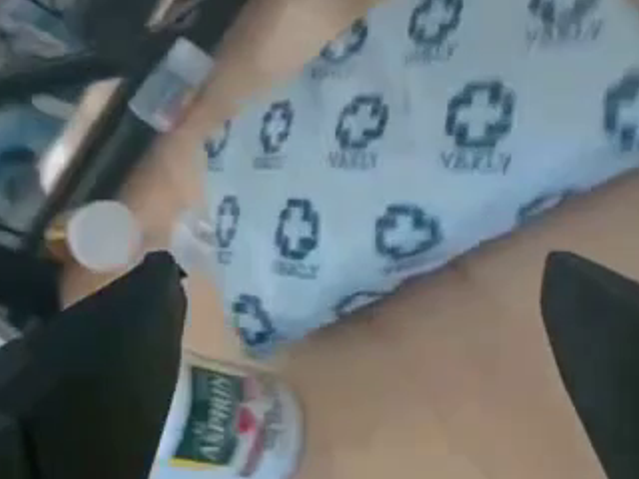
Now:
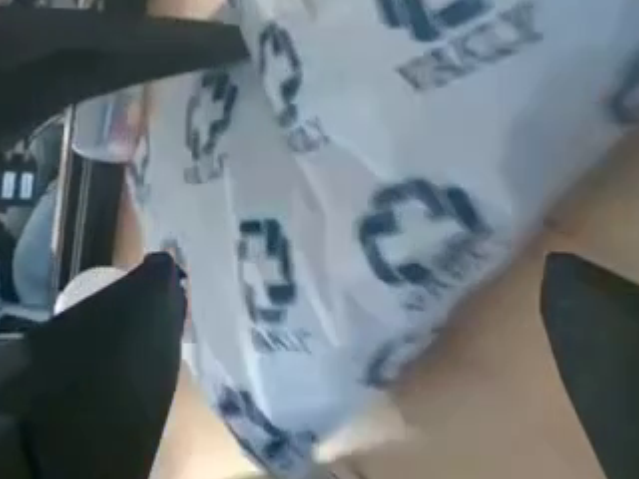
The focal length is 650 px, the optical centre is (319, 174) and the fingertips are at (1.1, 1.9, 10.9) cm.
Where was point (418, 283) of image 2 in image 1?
[394, 259]
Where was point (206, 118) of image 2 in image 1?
[276, 129]
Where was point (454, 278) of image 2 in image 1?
[411, 264]
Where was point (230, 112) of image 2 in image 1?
[288, 130]
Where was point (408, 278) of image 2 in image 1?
[391, 254]
